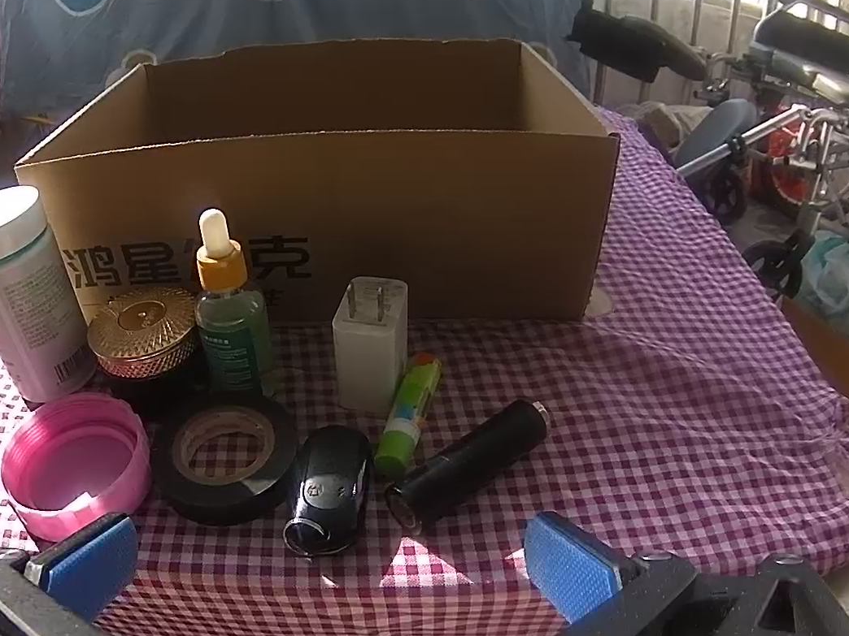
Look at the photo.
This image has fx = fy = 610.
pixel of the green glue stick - (407, 417)
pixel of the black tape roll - (228, 457)
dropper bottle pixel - (230, 307)
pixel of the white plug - (368, 343)
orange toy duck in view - no
